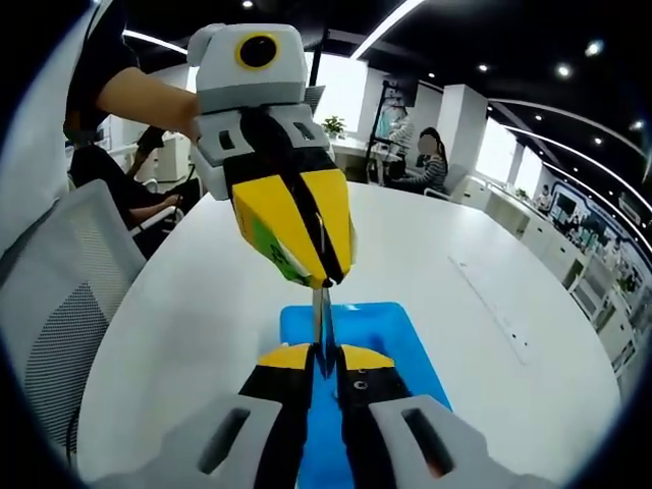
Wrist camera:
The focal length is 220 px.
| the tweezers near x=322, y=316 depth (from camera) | 3.9 in |
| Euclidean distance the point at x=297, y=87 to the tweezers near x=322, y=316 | 5.8 in |
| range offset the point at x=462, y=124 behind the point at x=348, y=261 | 115.0 in |
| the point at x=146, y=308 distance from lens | 7.4 in |
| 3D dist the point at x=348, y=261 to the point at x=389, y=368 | 2.1 in |
